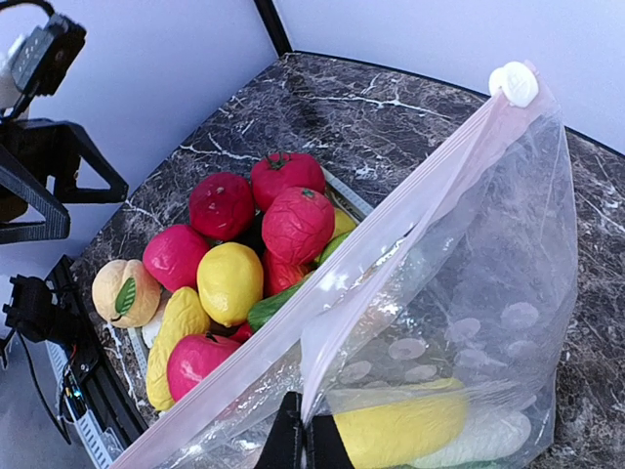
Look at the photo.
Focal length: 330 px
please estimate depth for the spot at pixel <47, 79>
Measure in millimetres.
Its depth is about 159 mm.
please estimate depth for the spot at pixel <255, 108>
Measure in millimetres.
Its depth is about 632 mm.
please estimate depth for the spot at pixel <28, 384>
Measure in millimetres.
Its depth is about 452 mm.
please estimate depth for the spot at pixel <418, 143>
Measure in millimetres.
Its depth is about 460 mm.
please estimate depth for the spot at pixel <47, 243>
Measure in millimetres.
Its depth is about 570 mm.
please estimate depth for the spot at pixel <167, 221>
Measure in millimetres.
Its depth is about 542 mm.
